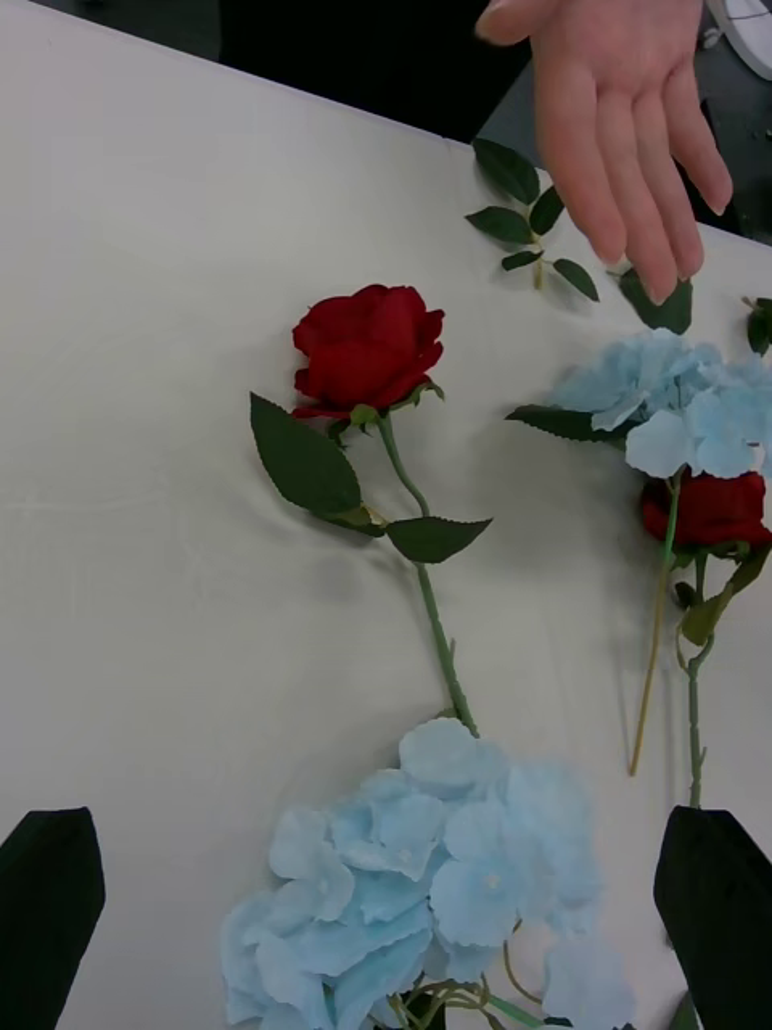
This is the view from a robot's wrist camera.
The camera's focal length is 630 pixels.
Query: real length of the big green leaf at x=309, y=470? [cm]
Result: approx. 6.2 cm
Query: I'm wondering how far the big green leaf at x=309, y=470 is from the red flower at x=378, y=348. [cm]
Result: approx. 6.8 cm
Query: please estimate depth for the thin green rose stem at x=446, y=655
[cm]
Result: approx. 34.8 cm
